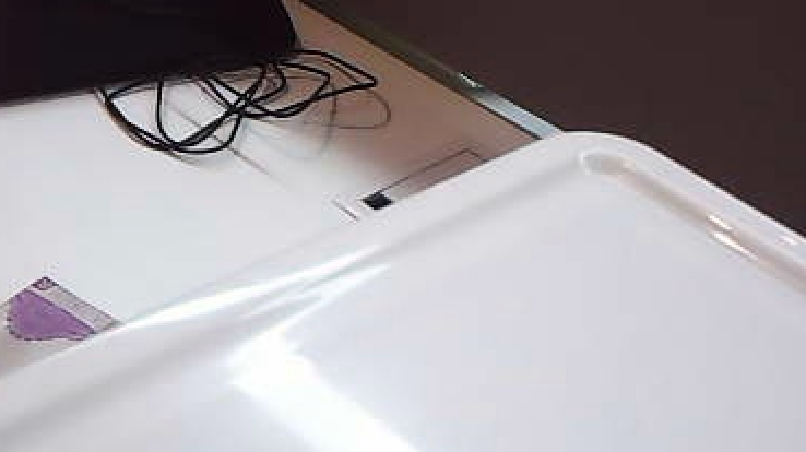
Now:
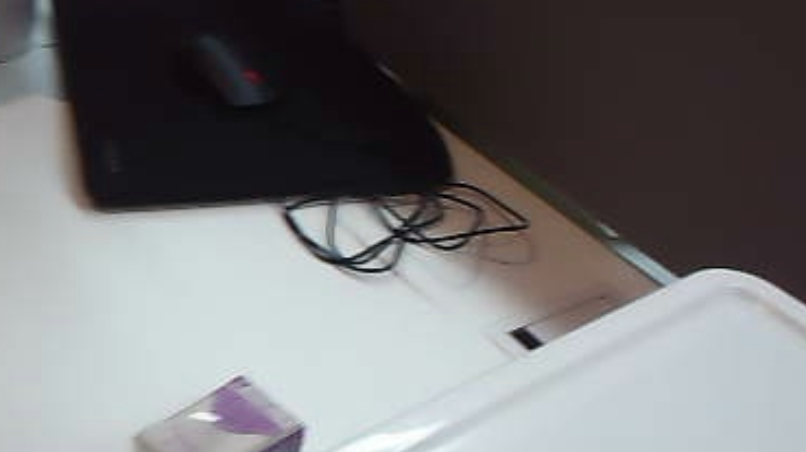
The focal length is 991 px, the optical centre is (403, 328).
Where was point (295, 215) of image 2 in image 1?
[119, 102]
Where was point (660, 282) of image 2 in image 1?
[531, 133]
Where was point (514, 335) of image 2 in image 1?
[367, 202]
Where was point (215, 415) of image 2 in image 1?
[12, 323]
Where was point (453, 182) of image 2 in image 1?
[297, 49]
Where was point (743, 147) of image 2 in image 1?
out of view
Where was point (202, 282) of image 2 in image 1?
[10, 185]
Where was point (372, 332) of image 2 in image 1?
[208, 217]
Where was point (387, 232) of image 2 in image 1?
[222, 109]
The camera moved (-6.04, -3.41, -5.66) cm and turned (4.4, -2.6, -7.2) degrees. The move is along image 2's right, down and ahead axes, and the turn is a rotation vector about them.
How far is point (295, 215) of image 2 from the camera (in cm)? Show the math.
Same point in image 1: (119, 102)
Lens distortion: small
Corrected for the turn = (119, 102) rotated by (-4.4, 2.6, 7.2) degrees = (196, 153)
Shift in x = 196 - 295 = -99 px
Pixels from centre = 196 - 403 = -207 px
Depth = (focal length · move right - pixels from centre · move ahead) / shift = (991 · (-6.04) - (-207) · (-5.66)) / (-99) = (-5985.64 - 1171.62) / (-99) = -7157.26 / (-99) = 72.3 cm
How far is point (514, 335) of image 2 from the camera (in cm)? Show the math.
Same point in image 1: (367, 202)
Lens distortion: small
Corrected for the turn = (367, 202) rotated by (-4.4, 2.6, 7.2) degrees = (423, 278)
Shift in x = 423 - 514 = -91 px
Pixels from centre = 423 - 403 = 20 px
Depth = (focal length · move right - pixels from centre · move ahead) / shift = (991 · (-6.04) - 20 · (-5.66)) / (-91) = (-5985.64 - (-113.2)) / (-91) = -5872.44 / (-91) = 64.5 cm
